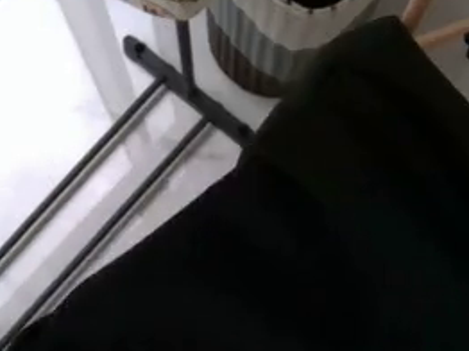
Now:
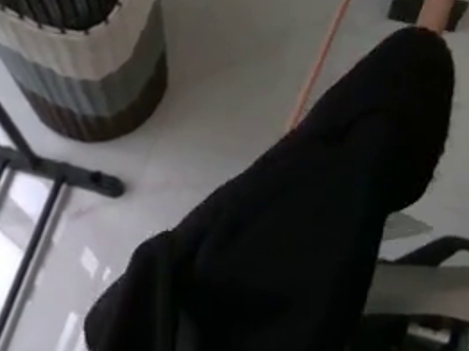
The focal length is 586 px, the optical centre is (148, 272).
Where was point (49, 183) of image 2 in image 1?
[196, 117]
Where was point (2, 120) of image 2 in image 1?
[182, 43]
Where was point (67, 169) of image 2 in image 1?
[219, 110]
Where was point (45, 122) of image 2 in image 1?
[215, 57]
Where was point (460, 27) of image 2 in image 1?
out of view
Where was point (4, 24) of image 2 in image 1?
out of view
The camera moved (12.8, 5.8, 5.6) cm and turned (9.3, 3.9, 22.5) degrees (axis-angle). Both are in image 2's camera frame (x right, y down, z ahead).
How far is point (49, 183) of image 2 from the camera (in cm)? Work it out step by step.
Match in image 1: (196, 117)
Lens distortion: small
Corrected for the turn = (196, 117) rotated by (-9.3, -3.9, -22.5) degrees = (113, 214)
Parallax in x = 113 - 49 = 64 px
Pixels from centre = 113 - 148 = -35 px
Depth = (focal length × move right - pixels from centre × move ahead) / parallax = (586 × 12.8 - (-35) × 5.6) / 64 = (7500.8 - (-196)) / 64 = 7696.8 / 64 = 120.3 cm
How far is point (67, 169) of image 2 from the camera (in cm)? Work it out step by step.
Match in image 1: (219, 110)
Lens distortion: small
Corrected for the turn = (219, 110) rotated by (-9.3, -3.9, -22.5) degrees = (131, 200)
Parallax in x = 131 - 67 = 64 px
Pixels from centre = 131 - 148 = -17 px
Depth = (focal length × move right - pixels from centre × move ahead) / parallax = (586 × 12.8 - (-17) × 5.6) / 64 = (7500.8 - (-95.2)) / 64 = 7596 / 64 = 118.7 cm
